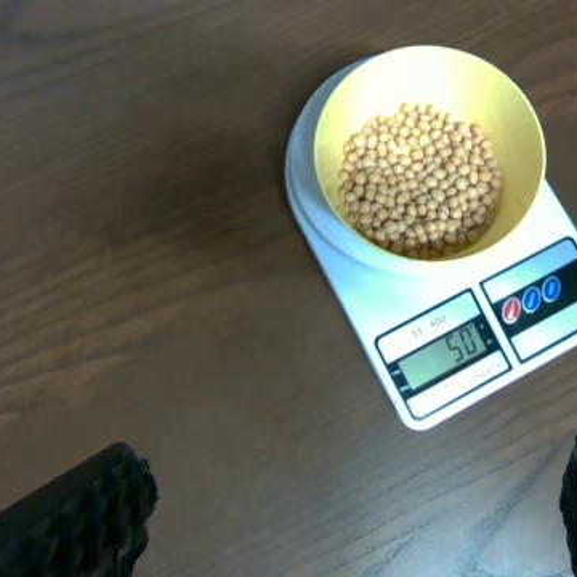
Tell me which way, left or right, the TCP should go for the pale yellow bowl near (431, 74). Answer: right
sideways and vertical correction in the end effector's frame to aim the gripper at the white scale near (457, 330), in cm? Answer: right: 5.9cm / down: 8.8cm
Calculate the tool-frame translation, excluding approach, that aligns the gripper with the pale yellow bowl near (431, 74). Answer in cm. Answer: right: 4.0cm / up: 5.2cm
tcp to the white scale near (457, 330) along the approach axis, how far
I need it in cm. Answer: about 19.9cm
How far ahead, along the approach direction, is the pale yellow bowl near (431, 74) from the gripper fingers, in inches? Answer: about 9.5in
